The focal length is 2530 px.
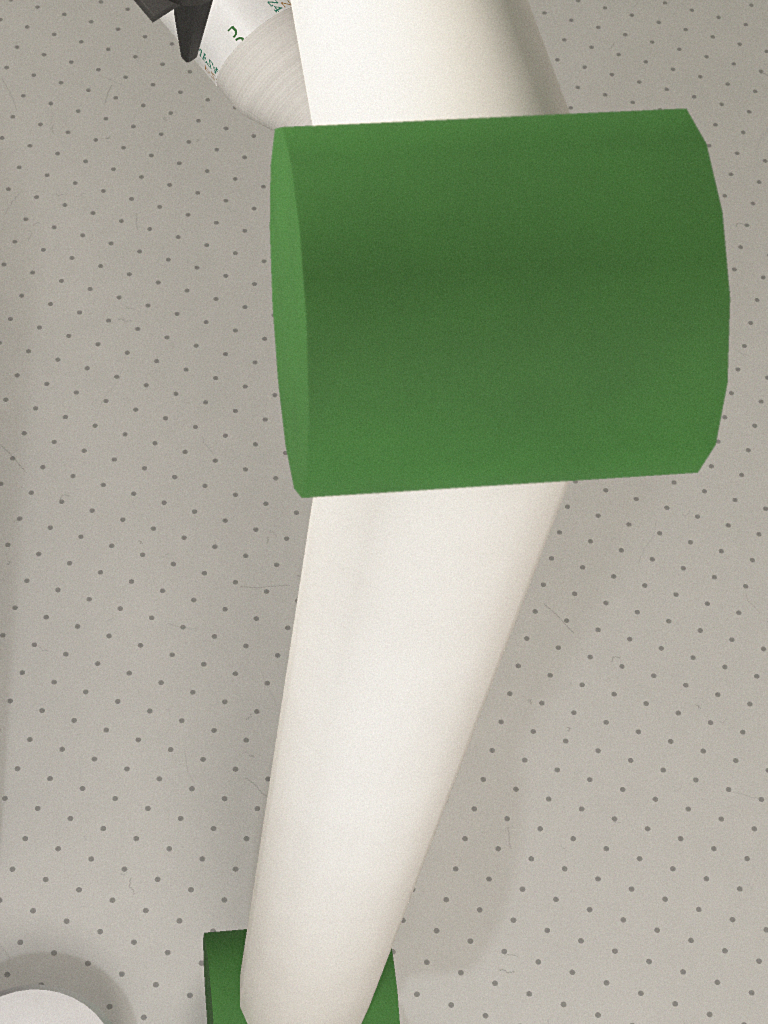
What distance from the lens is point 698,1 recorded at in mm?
1568

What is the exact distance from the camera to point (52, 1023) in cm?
115.5

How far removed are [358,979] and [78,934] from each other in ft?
1.091

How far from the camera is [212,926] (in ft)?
4.011

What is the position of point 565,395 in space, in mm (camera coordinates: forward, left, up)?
(458, -33, 21)

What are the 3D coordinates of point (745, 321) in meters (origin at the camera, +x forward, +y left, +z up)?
(1.439, -0.206, 0.109)

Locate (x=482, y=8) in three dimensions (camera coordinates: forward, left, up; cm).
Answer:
(54.0, -2.1, 10.8)

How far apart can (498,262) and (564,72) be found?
1.104 meters

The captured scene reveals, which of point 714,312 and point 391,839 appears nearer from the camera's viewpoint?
point 714,312

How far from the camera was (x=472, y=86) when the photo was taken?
0.504 m

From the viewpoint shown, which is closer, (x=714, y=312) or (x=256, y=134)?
(x=714, y=312)

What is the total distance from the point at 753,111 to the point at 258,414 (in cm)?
37.4

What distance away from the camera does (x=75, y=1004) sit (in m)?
1.160

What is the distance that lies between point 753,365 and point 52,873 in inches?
19.30

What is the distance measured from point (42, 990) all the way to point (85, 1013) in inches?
0.90

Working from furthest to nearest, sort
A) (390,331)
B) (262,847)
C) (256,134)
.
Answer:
(256,134)
(262,847)
(390,331)

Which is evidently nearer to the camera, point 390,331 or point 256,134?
point 390,331

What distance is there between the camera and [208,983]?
3.492ft

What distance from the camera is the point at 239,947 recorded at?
41.70 inches

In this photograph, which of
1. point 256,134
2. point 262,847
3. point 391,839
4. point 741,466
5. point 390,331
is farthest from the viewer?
point 256,134

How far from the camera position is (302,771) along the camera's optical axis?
706 millimetres

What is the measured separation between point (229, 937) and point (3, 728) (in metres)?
0.249

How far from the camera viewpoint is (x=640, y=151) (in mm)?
463
